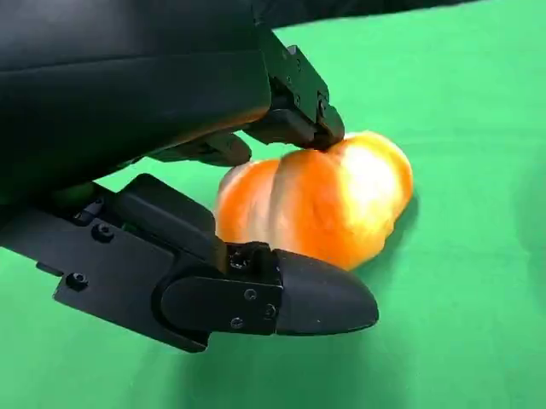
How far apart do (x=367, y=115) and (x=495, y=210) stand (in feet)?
0.409

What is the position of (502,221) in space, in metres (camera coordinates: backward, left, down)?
(-0.161, -0.109, 0.007)

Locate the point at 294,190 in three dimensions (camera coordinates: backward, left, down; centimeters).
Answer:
(-13.7, -0.7, -0.6)

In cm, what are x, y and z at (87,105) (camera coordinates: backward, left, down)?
(-5.7, 3.3, -1.7)

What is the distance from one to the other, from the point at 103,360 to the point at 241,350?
7.3cm

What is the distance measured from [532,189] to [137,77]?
0.190 m

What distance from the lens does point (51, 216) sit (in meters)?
0.071

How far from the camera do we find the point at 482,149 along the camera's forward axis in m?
0.200

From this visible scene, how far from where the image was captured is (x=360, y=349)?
136mm

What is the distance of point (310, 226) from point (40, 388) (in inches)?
6.19

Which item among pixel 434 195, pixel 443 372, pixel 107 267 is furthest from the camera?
pixel 434 195

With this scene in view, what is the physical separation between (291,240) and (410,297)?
0.061 metres

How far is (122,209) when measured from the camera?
81 mm

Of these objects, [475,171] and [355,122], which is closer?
[475,171]

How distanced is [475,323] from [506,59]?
0.234 m

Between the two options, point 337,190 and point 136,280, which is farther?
point 337,190

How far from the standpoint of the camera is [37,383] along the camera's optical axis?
16.7 centimetres

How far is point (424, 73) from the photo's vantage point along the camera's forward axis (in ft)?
0.925

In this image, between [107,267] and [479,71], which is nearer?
[107,267]

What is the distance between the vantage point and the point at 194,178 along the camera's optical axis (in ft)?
0.861

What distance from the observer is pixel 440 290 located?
0.475 feet

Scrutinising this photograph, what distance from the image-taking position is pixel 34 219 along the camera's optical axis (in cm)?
7.1

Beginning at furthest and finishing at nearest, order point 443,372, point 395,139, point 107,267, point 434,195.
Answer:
point 395,139, point 434,195, point 443,372, point 107,267
